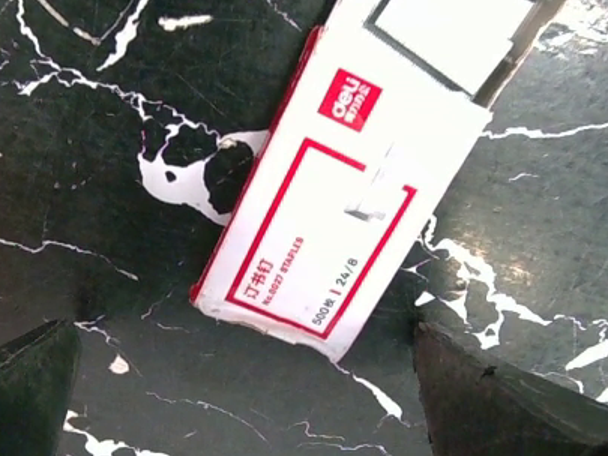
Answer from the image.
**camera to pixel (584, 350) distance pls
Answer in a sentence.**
Pixel (584, 350) appears at a camera distance of 6.2in.

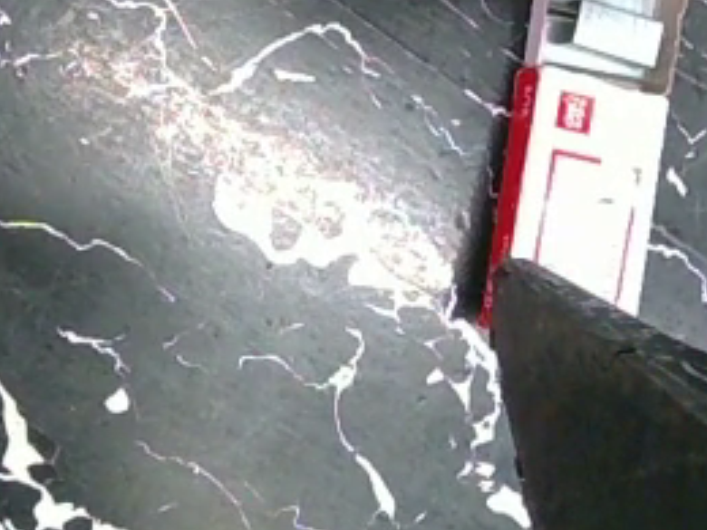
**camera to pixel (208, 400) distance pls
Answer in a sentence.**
Pixel (208, 400) appears at a camera distance of 10.5in.

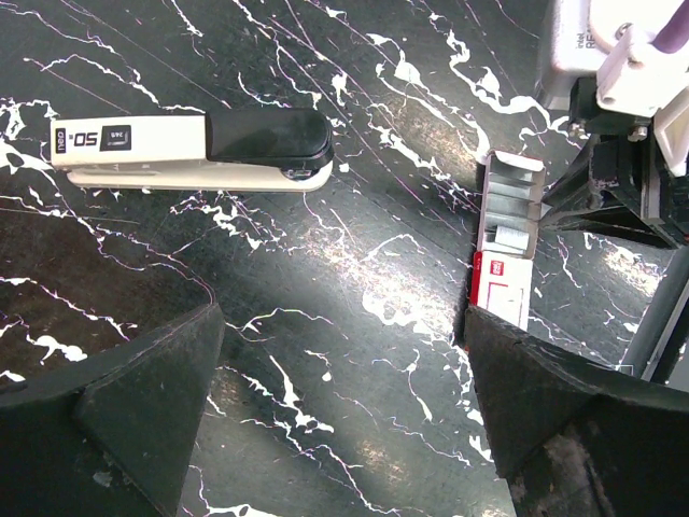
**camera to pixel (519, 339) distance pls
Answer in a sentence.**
Pixel (519, 339) appears at a camera distance of 4.3in.

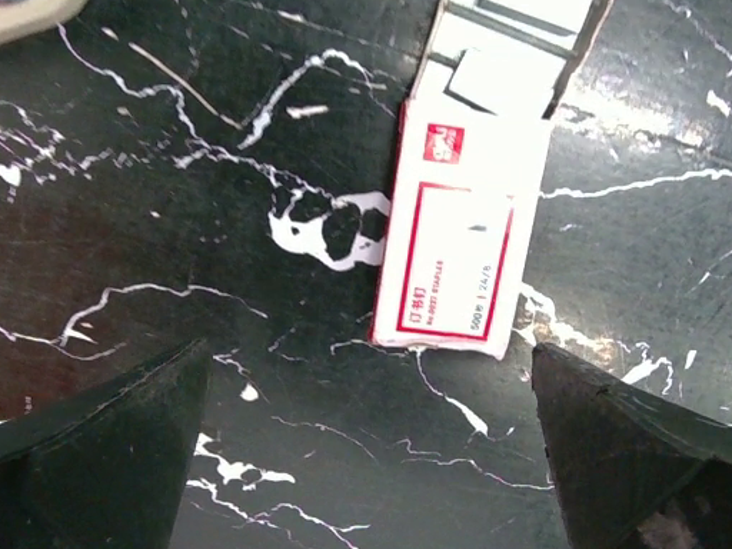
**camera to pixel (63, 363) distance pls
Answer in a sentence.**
Pixel (63, 363) appears at a camera distance of 7.2in.

